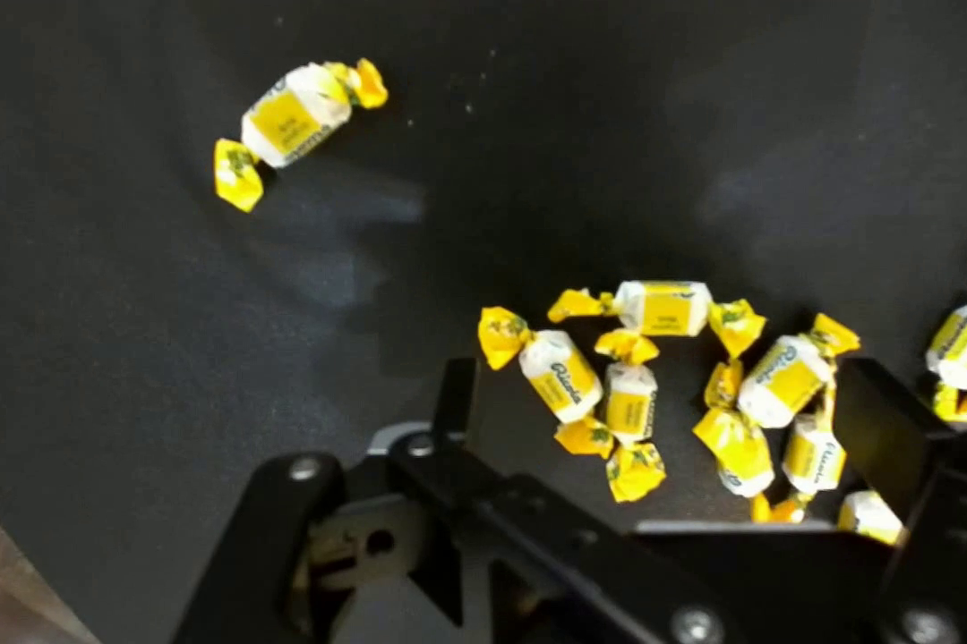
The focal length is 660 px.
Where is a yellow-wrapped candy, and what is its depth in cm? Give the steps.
Location: (637, 475)
Opposite edges: (629, 445), (641, 497)
Apparent size = √((641 − 629)² + (497 − 445)²) = 53 px
Physical size ≈ 1.6 cm
Distance = focal length × physical size / apparent size = 660 × 1.6 / 53 = 19.9 cm
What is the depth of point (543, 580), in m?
0.081
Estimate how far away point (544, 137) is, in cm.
17.6
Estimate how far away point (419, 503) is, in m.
0.108
